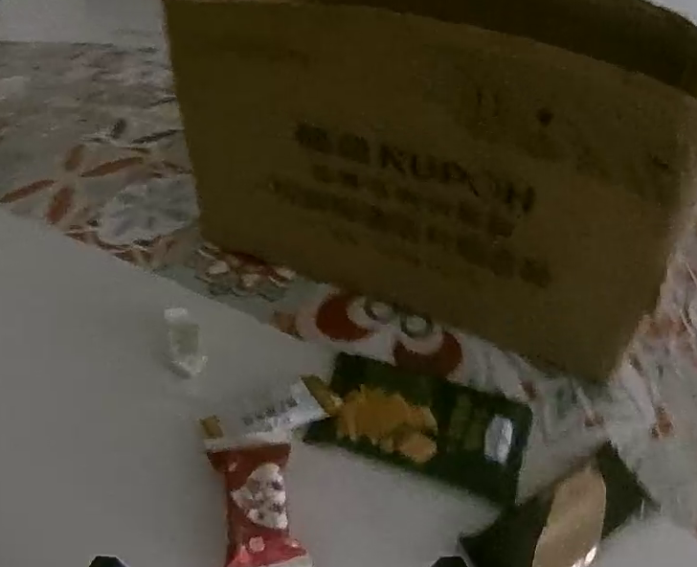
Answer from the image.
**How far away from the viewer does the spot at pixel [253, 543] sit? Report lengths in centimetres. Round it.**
19 cm.

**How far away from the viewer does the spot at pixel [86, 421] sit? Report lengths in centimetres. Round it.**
24 cm.

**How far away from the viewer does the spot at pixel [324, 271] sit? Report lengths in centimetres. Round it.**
30 cm.

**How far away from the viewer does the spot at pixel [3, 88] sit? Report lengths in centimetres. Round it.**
57 cm.

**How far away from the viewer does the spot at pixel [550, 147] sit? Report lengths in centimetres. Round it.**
20 cm.

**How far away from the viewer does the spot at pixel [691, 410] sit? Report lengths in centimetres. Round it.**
26 cm.

